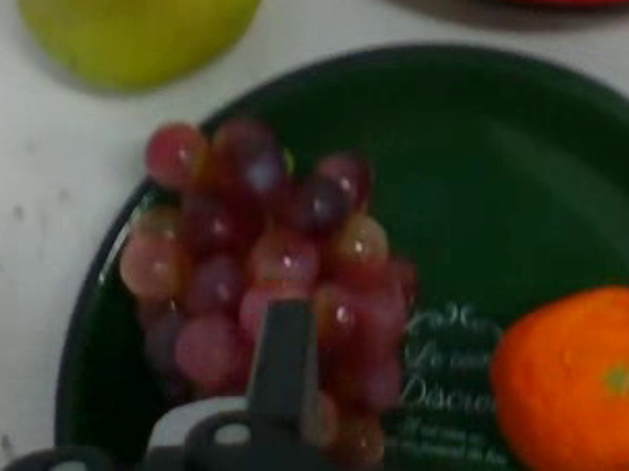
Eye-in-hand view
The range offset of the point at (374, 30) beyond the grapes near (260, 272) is 72 mm.
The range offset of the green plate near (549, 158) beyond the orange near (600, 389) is 58 mm.
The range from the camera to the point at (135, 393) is 394 mm.
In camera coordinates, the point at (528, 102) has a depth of 400 mm.
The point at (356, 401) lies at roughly 366 mm from the camera.
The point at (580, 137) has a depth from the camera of 399 mm.
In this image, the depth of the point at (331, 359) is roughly 358 mm.
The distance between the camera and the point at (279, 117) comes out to 404 mm.
